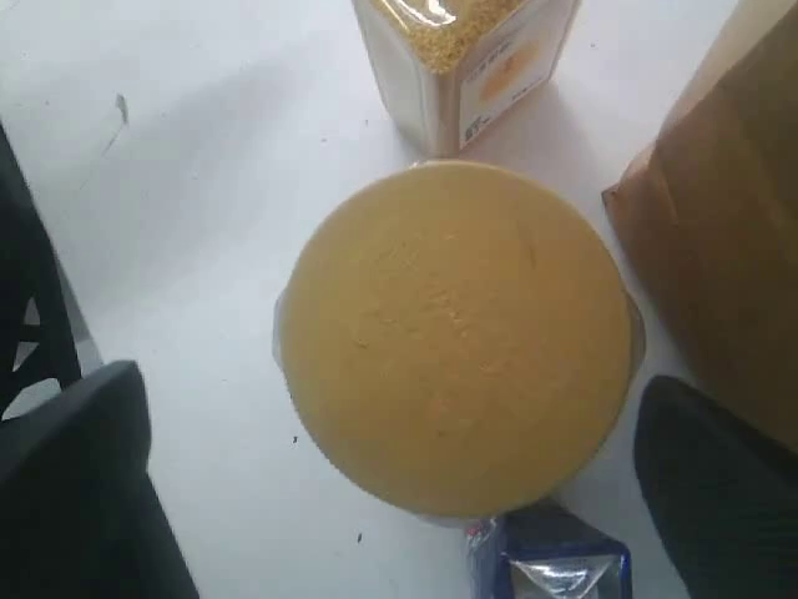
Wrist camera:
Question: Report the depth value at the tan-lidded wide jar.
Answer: 15.2 centimeters

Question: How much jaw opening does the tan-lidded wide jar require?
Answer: 8.7 centimeters

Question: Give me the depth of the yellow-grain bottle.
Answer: 20.9 centimeters

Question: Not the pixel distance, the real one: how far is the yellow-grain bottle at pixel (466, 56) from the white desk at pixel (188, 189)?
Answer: 19.3 centimeters

